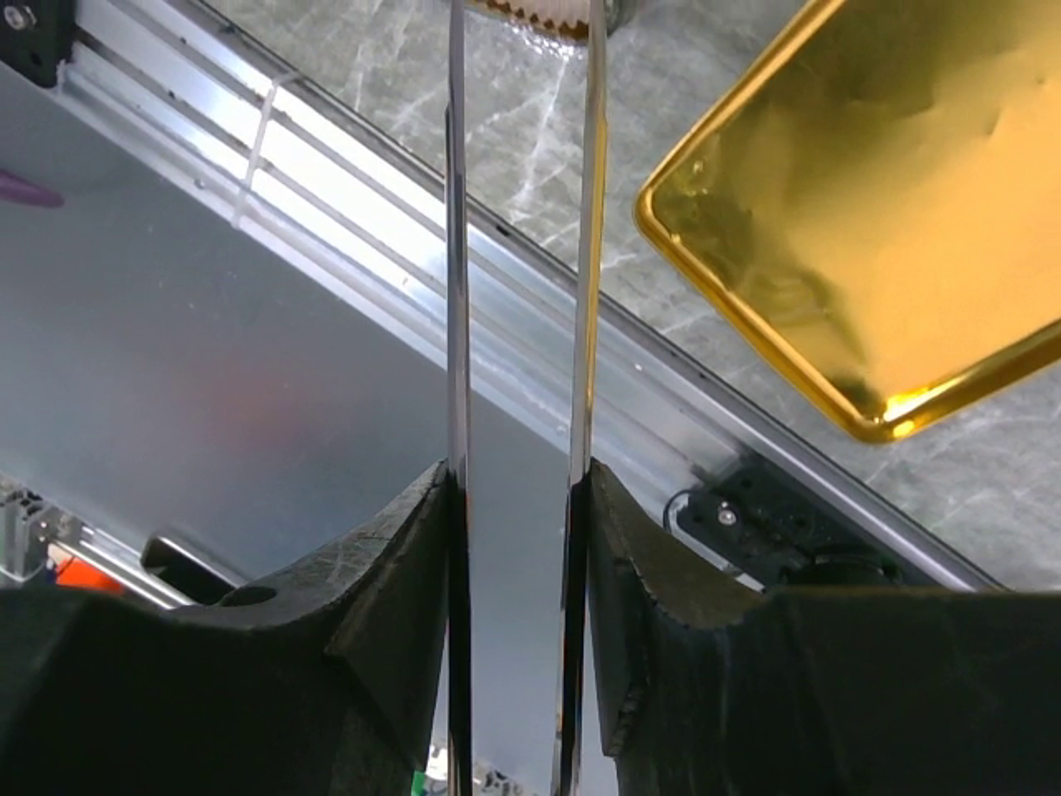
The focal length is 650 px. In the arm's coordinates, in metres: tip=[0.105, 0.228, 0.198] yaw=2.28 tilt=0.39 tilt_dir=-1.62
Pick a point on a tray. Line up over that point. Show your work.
Tray: at (859, 206)
Spot straight below the gripper: (652, 210)
Error right in the image ≈ 0.086 m
Error up in the image ≈ 0.009 m
Image right, in the arm's axes = (cos(yaw), sin(yaw)) = (cos(2.28), sin(2.28)) = (-0.651, 0.759)
Image up, in the arm's axes = (-sin(yaw), cos(yaw)) = (-0.759, -0.651)
Move = error right × image right + error up × image up = 0.086 × (-0.651, 0.759) + 0.009 × (-0.759, -0.651) = (-0.063, 0.059) m
Goal = tip + move = (0.105, 0.228) + (-0.063, 0.059) = (0.042, 0.287) m
Distance to move = √((-0.063)² + 0.059²) = 0.086 m
Lined up already (within 0.02 m)? 0.086 ≥ 0.02, so no
